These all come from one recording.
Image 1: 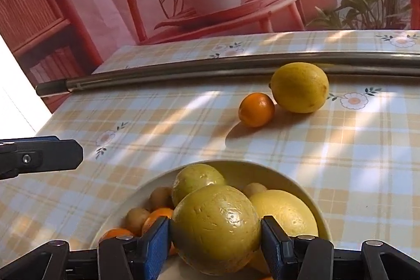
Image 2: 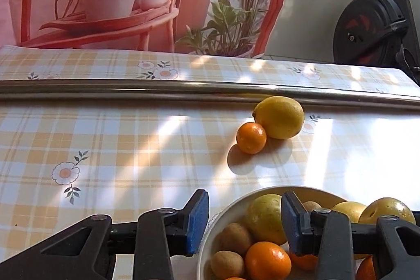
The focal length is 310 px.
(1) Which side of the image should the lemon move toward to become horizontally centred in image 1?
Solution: left
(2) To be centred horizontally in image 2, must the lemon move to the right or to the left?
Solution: left
